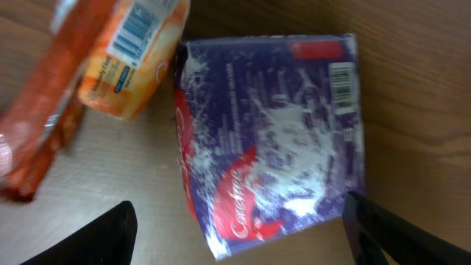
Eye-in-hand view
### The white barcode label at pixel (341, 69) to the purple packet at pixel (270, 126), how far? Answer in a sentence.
My estimate is 2.4 inches.

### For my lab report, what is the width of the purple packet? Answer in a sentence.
It measures about 4.6 inches.

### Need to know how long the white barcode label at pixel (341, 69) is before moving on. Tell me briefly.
around 1.3 inches

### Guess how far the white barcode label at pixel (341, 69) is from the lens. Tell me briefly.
5.8 inches.

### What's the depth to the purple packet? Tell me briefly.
Somewhere near 5.2 inches.

